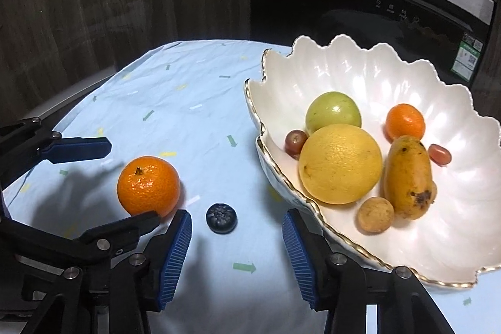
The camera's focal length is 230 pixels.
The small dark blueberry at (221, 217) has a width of 20 millimetres.
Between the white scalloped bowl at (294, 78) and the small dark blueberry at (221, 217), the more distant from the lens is the white scalloped bowl.
